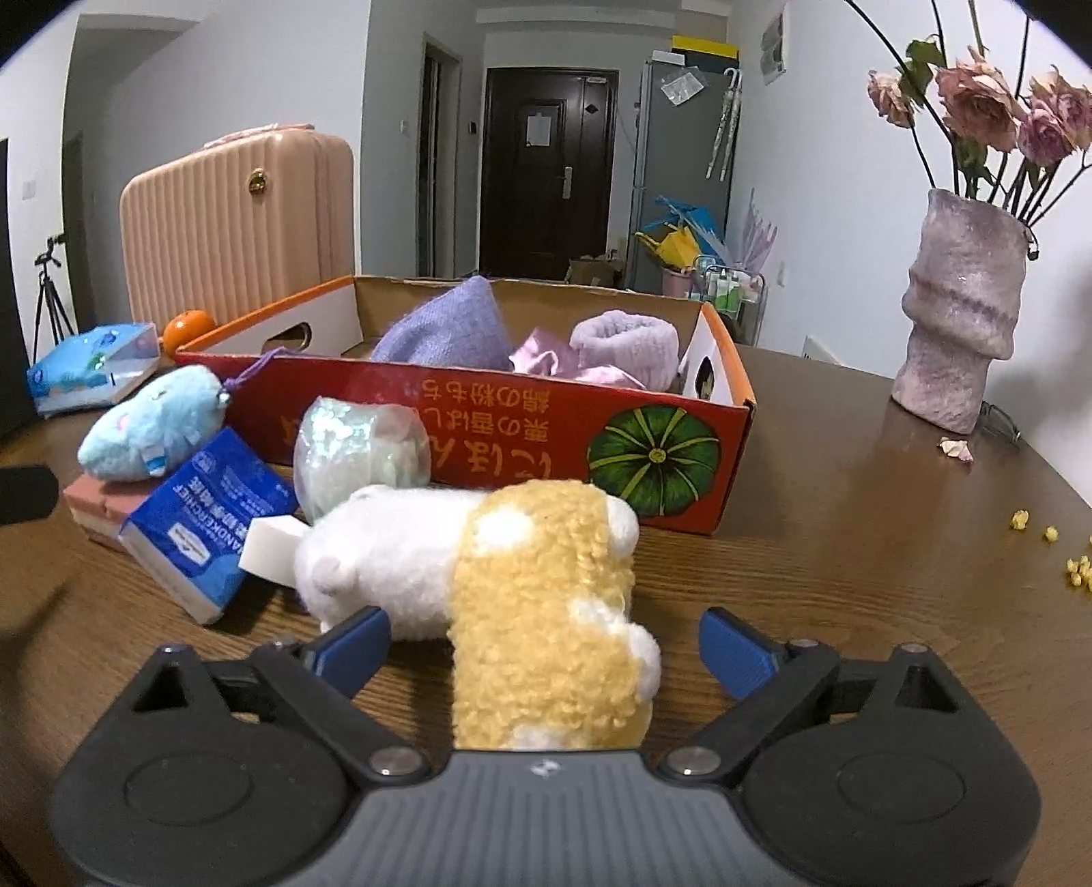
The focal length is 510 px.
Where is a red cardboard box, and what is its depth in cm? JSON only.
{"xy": [669, 454], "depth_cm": 21.8}
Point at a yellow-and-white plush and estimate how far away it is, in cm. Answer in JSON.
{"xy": [555, 666], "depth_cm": 10.2}
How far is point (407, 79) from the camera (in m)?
2.293
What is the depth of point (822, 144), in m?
1.100
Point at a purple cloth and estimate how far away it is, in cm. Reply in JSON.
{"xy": [456, 327], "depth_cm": 29.0}
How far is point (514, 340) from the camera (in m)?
0.433
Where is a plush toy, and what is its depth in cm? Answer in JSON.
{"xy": [176, 414], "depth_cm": 18.6}
